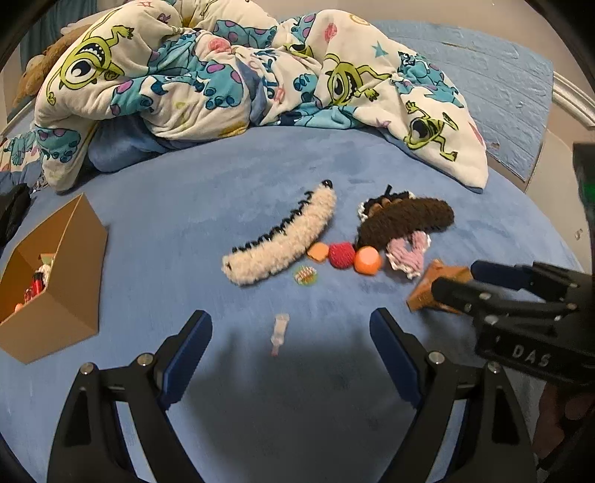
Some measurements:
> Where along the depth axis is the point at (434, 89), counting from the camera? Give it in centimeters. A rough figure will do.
About 36cm.
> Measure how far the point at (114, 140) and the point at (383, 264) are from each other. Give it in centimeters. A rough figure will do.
approx 60cm
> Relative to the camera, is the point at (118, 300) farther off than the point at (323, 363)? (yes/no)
Yes
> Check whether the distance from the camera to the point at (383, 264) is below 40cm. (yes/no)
Yes
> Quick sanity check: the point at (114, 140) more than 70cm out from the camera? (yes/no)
No
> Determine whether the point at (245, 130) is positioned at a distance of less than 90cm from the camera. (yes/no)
Yes
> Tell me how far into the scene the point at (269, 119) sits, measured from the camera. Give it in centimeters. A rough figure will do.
Around 49cm.
